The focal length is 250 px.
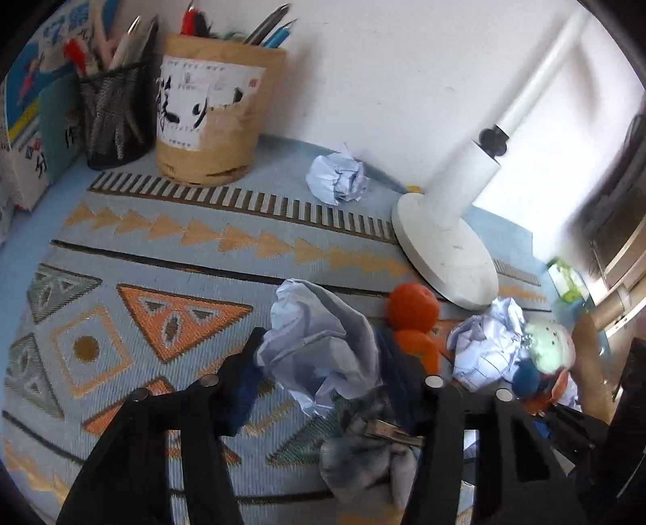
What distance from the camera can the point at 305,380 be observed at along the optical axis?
98mm

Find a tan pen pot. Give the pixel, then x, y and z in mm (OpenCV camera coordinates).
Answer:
[214,117], at (-73, -106, 138)

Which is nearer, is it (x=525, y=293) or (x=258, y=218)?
(x=258, y=218)

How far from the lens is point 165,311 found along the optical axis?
0.119m

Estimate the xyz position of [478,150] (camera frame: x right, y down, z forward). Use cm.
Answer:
(15.5, -11.7, 18.7)

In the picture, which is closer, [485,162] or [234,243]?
[234,243]

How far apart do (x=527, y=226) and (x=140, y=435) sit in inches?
23.64

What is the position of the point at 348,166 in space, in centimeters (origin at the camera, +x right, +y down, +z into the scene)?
(2.4, -8.9, 19.9)

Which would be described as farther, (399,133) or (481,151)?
(399,133)

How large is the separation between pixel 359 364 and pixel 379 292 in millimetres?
97

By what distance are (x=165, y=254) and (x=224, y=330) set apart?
6.5 centimetres

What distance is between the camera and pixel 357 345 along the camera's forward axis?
0.328 ft

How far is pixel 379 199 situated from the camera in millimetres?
264

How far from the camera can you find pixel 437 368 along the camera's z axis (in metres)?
0.124

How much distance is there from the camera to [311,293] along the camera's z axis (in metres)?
0.110

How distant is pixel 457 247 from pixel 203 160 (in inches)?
10.37

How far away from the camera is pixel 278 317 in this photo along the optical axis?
0.356 feet

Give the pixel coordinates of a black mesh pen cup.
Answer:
(117, 117)

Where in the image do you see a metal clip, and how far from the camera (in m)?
[394,433], 0.110 m

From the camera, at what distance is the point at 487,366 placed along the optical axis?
0.146 m
